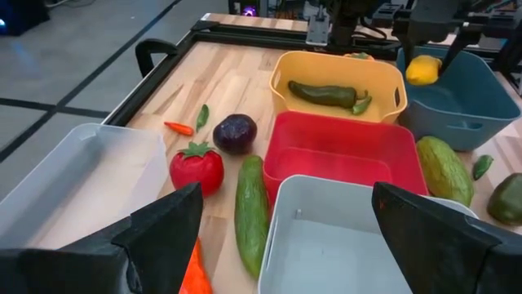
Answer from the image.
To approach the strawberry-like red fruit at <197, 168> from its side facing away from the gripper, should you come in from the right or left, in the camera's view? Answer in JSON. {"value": "left"}
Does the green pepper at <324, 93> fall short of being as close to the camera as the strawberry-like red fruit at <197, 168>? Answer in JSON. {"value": "yes"}
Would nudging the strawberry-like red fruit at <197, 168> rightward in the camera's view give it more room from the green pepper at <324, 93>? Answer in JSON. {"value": "no"}
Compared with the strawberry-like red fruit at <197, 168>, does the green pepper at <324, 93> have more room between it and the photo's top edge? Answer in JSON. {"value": "no"}
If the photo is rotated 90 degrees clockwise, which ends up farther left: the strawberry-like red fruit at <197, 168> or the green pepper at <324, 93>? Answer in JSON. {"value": "the strawberry-like red fruit"}
